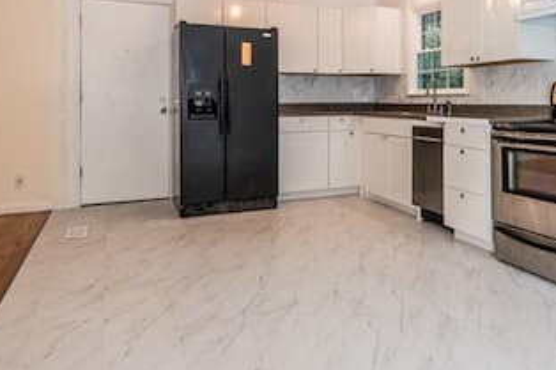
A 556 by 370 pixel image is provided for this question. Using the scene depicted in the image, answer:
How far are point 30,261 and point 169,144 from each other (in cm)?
206

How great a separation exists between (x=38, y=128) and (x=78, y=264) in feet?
6.93

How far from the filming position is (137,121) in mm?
5277

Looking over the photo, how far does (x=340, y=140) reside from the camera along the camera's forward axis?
17.4 ft

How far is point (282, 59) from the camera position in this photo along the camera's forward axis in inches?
207

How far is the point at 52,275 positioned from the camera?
3316 mm

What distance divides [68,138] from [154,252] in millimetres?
2021

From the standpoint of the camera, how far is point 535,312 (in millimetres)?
2474

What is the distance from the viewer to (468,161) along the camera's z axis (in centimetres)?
350

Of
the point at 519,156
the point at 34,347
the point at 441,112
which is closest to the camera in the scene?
the point at 34,347

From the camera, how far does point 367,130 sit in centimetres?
514

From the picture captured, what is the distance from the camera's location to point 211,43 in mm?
4486

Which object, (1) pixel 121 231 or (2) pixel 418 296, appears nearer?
(2) pixel 418 296

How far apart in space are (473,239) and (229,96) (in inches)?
94.5

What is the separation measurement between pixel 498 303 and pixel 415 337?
23.9 inches

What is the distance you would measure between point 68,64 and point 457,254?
391cm

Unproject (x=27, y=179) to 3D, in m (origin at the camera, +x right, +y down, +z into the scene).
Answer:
(-2.29, -0.09, 5.10)

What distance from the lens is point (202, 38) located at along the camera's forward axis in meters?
4.46

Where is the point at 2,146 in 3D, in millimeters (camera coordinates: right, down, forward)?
(-2470, -394, 4988)

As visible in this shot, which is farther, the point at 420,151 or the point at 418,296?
the point at 420,151

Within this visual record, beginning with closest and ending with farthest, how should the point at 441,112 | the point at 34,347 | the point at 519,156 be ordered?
the point at 34,347, the point at 519,156, the point at 441,112

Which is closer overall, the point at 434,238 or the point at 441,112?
the point at 434,238

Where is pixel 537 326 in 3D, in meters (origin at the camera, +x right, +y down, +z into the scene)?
(1.21, 0.65, 2.33)
